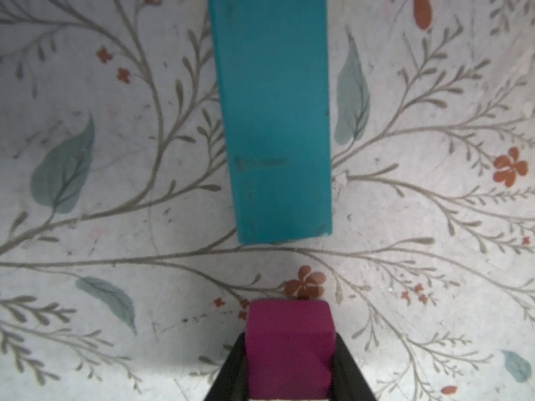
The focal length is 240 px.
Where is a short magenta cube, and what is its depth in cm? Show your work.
Position in the image: (290, 335)
Edges: (246, 349), (334, 350)
Size in pixels = √((334 − 246)² + (350 − 349)²) = 88 px
Real size ≈ 2.9 cm
Distance = focal length × real size ÷ size in pixels = 240 × 2.9 ÷ 88 = 7.9 cm
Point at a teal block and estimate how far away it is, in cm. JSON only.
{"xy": [269, 36], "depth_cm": 5.8}
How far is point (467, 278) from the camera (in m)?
0.098
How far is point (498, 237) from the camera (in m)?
0.095
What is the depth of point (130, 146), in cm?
7.3
